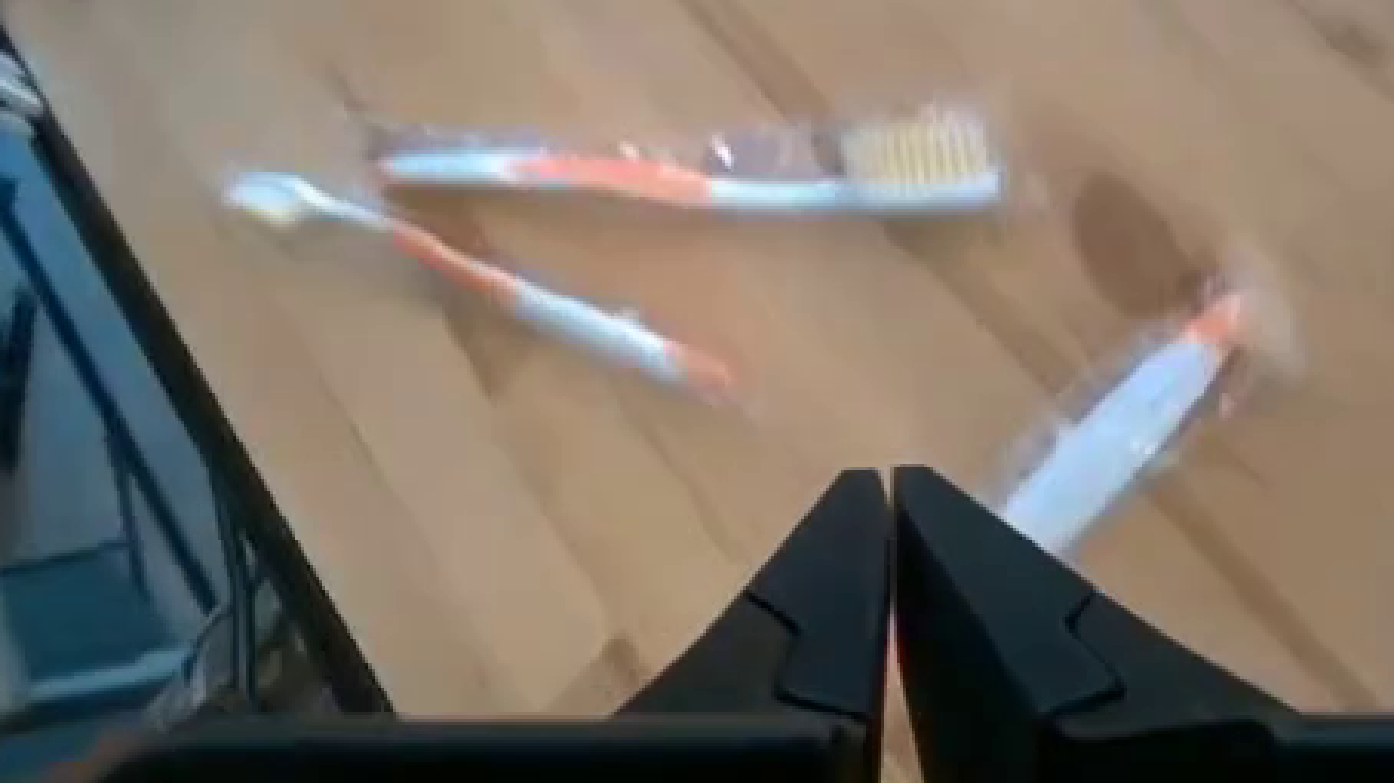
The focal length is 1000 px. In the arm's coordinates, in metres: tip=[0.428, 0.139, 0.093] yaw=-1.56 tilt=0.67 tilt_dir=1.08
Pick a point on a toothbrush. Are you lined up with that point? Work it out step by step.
Toothbrush: at (277, 198)
Going straight down, the gripper lands at: (1141, 412)
Offset right in the image ≈ -0.245 m
Offset up in the image ≈ 0.047 m
Image right, in the arm's axes = (cos(yaw), sin(yaw)) = (cos(-1.56), sin(-1.56)) = (0.011, -1.000)
Image up, in the arm's axes = (-sin(yaw), cos(yaw)) = (1.000, 0.011)
Move = offset right × image right + offset up × image up = -0.245 × (0.011, -1.000) + 0.047 × (1.000, 0.011) = (0.044, 0.246) m
Target = tip + move = (0.428, 0.139) + (0.044, 0.246) = (0.472, 0.385) m
Distance to move = √(0.044² + 0.246²) = 0.250 m
Lined up (within 0.02 m)? 0.250 ≥ 0.02, so no
